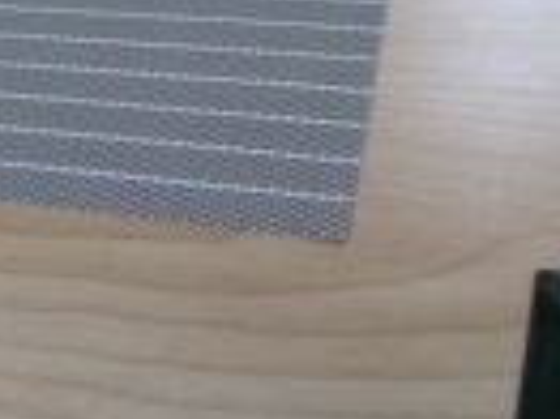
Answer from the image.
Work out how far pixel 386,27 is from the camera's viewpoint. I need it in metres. Maybe 0.263 meters.
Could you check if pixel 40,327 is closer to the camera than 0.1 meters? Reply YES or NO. NO
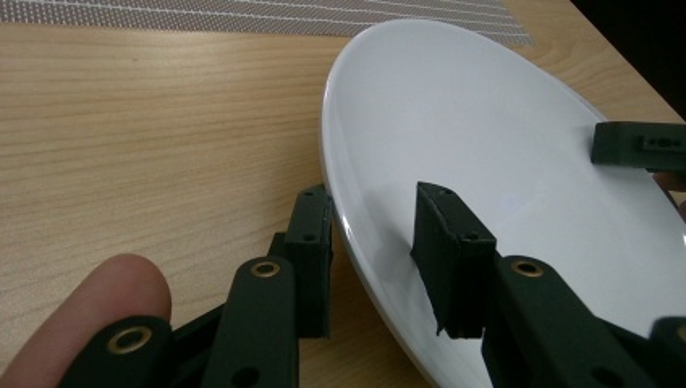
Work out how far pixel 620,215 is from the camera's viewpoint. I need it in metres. Maybe 0.188 meters.
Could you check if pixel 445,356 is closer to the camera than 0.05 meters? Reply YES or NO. NO
